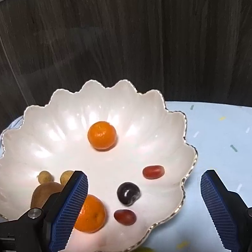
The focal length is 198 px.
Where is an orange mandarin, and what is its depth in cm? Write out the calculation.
Position in the image: (102, 135)
Opposite edges: (95, 122), (109, 149)
Size in the image = √((109 − 95)² + (149 − 122)²) = 30 px
Real size ≈ 4.6 cm
Depth = focal length × real size / size in the image = 198 × 4.6 / 30 = 30.4 cm
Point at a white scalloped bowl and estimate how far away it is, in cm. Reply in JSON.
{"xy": [38, 150], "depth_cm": 29.6}
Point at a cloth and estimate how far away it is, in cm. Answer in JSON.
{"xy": [237, 156], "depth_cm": 28.0}
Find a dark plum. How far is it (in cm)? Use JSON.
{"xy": [128, 193], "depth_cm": 22.7}
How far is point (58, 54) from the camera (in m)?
0.435
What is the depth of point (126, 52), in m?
0.544
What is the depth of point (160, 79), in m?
0.683
